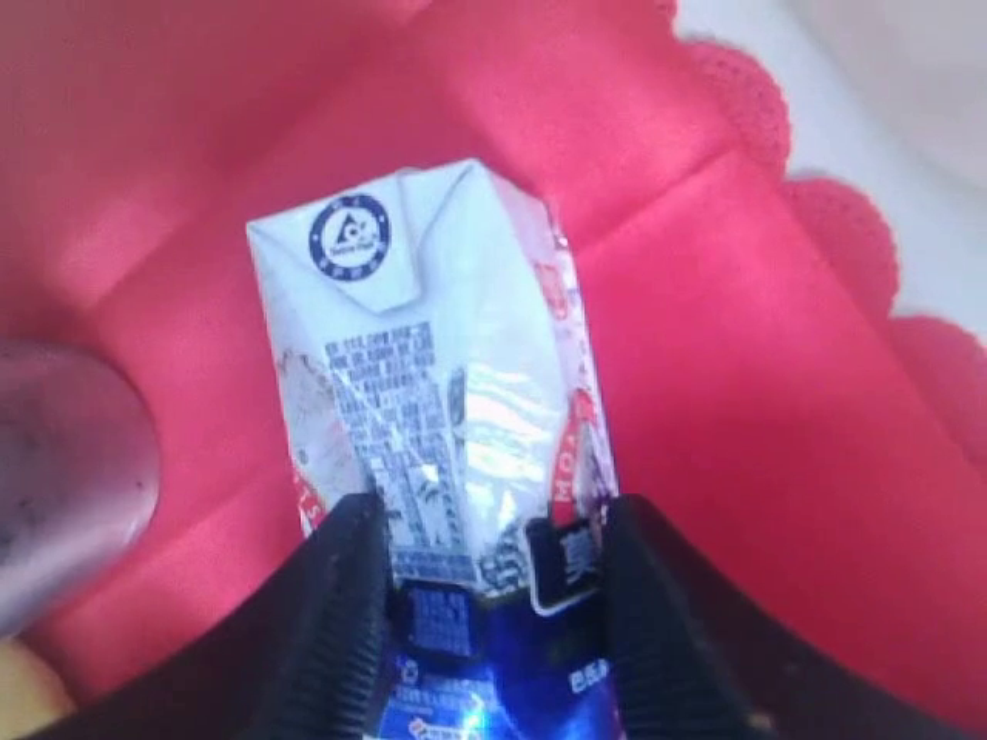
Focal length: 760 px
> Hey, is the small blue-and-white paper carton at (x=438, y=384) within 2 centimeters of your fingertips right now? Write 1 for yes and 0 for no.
0
